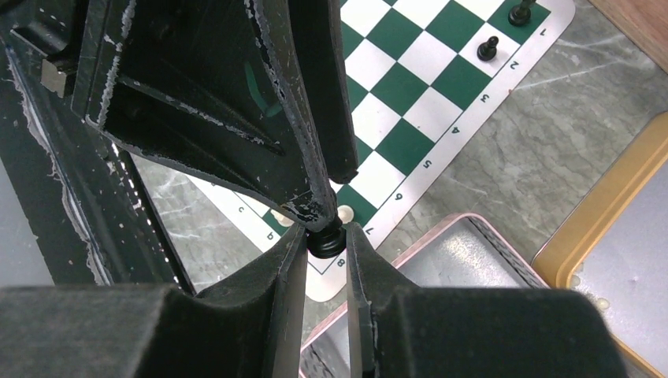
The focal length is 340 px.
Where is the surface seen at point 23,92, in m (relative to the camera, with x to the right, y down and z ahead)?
(-0.334, -0.100, 0.357)

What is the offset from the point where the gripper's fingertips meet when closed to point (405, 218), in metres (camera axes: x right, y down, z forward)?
(0.061, 0.008, 0.141)

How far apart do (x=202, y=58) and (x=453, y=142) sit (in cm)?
23.4

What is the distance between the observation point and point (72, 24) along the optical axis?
88 millimetres

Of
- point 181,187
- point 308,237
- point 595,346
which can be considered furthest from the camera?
point 181,187

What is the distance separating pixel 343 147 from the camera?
5.82 inches

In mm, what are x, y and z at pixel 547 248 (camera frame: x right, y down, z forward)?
(162, 48, 266)

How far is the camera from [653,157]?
223 millimetres

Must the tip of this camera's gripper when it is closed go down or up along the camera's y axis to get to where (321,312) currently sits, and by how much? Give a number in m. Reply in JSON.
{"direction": "down", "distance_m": 0.088}

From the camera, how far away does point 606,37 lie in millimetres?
279

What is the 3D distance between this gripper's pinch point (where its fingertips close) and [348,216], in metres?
0.143

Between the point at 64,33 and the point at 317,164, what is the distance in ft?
0.251

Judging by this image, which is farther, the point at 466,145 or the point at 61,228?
the point at 61,228

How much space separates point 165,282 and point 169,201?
0.075 meters

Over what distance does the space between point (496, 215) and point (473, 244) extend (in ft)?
0.100

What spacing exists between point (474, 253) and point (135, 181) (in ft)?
1.051

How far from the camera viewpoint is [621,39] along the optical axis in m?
0.277

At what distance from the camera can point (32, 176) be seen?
1.133ft

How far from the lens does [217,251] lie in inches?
12.31

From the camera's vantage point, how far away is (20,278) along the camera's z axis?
337mm

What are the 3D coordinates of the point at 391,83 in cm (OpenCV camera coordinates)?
(4.5, -9.2, 30.1)

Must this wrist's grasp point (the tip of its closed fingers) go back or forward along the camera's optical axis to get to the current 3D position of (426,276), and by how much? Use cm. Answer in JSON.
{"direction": "forward", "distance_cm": 13.1}

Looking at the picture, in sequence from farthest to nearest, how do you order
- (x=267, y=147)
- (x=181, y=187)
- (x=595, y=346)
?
(x=181, y=187) → (x=267, y=147) → (x=595, y=346)

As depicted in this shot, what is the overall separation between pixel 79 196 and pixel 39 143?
0.075m

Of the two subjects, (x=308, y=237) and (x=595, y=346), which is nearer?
(x=595, y=346)

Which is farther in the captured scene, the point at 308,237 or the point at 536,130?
the point at 536,130

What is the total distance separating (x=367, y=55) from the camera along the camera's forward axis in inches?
12.09
